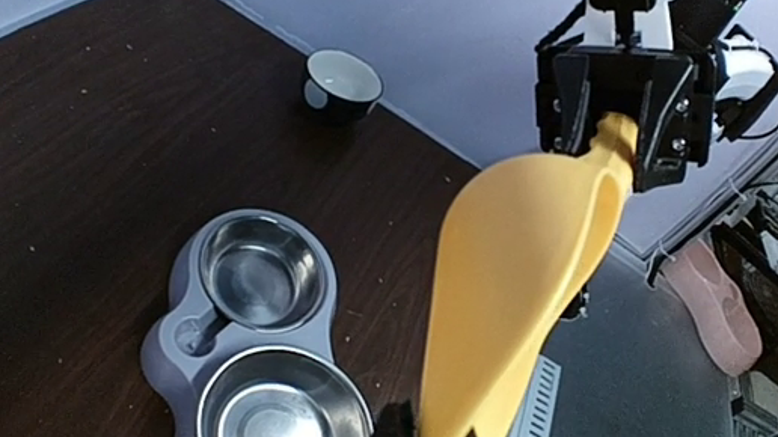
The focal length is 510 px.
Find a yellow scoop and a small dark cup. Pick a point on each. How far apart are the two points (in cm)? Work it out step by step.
Yellow scoop: at (529, 228), depth ≈ 11.4 cm
Small dark cup: at (341, 85), depth ≈ 69.4 cm
Difference across the image ≈ 18.2 cm
Depth difference = 69.4 - 11.4 = 58.0 cm
Distance = √(difference across the image² + depth difference²) = √(18.2² + 58.0²) = 60.8 cm
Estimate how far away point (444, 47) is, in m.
0.771
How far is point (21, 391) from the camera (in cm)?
28.8
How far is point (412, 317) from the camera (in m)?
0.536
